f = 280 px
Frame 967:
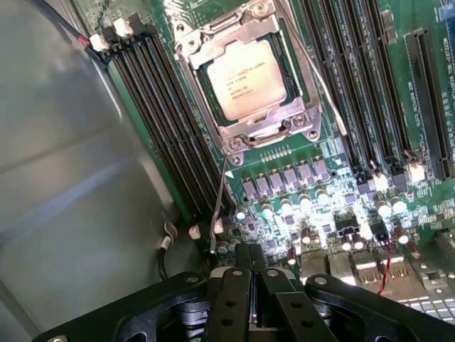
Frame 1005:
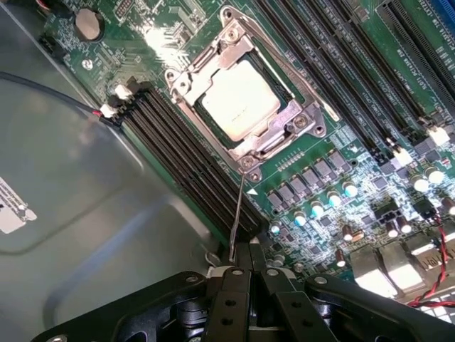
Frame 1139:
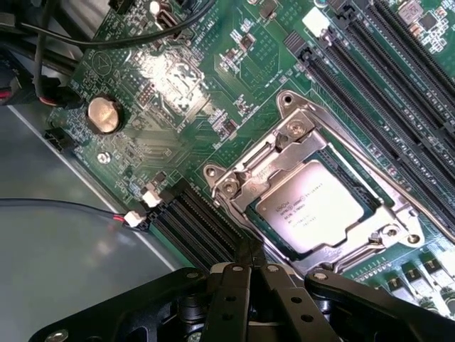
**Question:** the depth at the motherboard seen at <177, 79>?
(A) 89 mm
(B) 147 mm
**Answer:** (B) 147 mm

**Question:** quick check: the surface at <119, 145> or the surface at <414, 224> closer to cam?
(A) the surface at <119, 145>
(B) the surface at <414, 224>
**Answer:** (B) the surface at <414, 224>

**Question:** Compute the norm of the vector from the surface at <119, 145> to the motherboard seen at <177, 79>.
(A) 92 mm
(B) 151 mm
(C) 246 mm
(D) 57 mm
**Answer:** (D) 57 mm

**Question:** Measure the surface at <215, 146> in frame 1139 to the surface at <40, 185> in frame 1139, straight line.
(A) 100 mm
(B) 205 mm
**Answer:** (A) 100 mm

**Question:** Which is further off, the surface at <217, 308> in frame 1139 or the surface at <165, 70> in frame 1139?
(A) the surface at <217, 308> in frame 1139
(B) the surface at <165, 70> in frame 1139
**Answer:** (B) the surface at <165, 70> in frame 1139

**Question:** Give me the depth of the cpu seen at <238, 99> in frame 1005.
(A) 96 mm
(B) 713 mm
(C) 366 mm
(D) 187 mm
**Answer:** (D) 187 mm

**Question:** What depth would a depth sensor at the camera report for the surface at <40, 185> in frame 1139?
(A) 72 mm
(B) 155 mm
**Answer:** (B) 155 mm

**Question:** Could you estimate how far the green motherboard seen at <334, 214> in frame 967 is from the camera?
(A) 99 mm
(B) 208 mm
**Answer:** (B) 208 mm

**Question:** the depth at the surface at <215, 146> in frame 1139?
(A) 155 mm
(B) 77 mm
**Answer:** (A) 155 mm

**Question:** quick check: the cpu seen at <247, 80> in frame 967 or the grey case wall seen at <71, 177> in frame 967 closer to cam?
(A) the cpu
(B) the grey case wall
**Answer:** (B) the grey case wall

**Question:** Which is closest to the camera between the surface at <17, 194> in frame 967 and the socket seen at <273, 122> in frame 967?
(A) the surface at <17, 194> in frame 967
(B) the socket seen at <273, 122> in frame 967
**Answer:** (A) the surface at <17, 194> in frame 967

